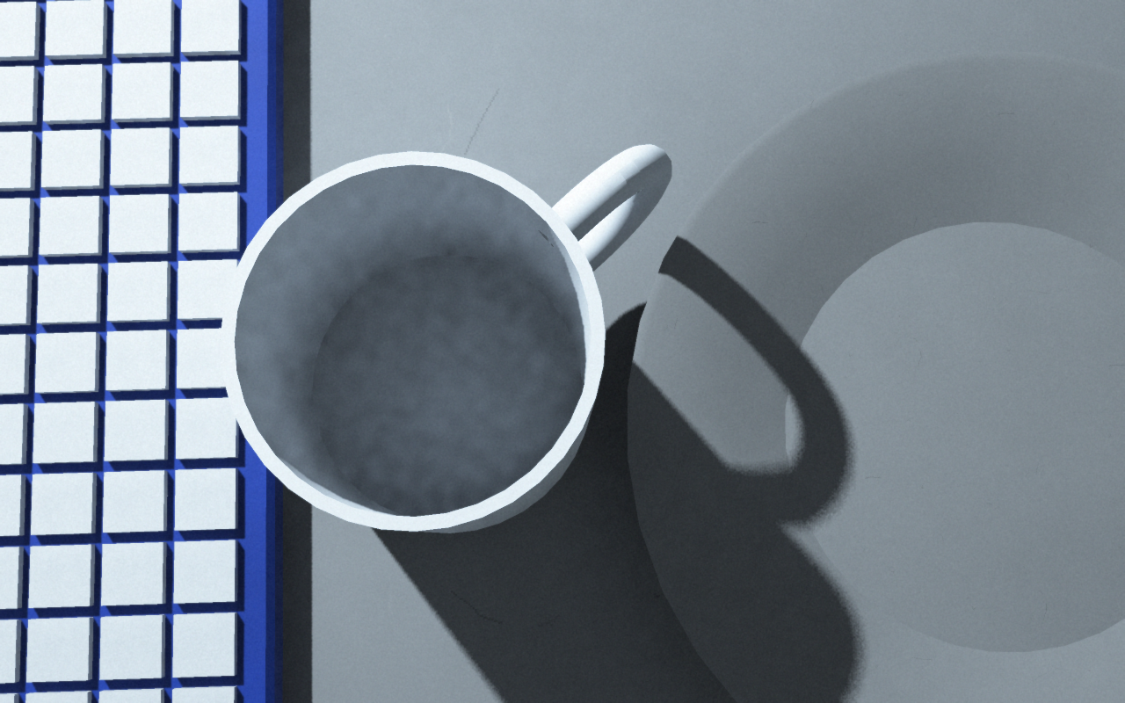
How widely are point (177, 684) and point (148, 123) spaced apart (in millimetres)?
154

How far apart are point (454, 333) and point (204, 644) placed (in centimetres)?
10.7

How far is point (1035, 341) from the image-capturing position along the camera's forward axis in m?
0.358

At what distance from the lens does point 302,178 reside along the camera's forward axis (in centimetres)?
36.8

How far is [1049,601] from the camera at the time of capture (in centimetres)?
34.8

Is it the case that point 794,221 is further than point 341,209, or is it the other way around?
point 794,221

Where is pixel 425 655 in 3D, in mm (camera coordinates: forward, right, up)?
(348, -38, -84)

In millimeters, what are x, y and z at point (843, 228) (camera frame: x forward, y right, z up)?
(358, 79, 35)

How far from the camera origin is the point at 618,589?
35.1cm

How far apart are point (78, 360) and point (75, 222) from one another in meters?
0.038

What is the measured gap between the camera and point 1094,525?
0.351m

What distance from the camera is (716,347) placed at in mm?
349

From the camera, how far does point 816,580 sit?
0.345m

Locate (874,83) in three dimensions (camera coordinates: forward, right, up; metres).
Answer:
(0.353, 0.087, 0.074)

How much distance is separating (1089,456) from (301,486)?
220 mm

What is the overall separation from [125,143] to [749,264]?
176 mm

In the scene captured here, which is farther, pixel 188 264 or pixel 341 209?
pixel 188 264

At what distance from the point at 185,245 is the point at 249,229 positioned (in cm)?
1.7

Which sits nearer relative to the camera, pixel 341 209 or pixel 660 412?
pixel 341 209

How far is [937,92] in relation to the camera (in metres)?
0.355

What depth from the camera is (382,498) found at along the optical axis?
1.150 ft
